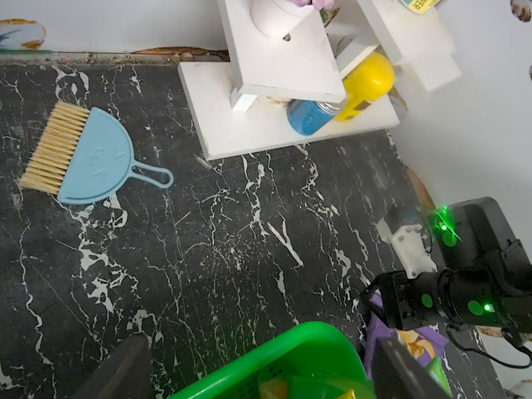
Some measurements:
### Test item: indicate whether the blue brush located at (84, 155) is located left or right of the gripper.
That's left.

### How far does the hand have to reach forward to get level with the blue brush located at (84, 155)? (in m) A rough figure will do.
The blue brush located at (84, 155) is 0.29 metres ahead.

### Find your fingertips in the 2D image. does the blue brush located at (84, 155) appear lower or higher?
The blue brush located at (84, 155) is higher in the 2D image.

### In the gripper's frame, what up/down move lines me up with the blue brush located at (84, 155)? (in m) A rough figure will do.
In the tool frame, the vertical correction needed to align with the blue brush located at (84, 155) is 0.07 metres down.

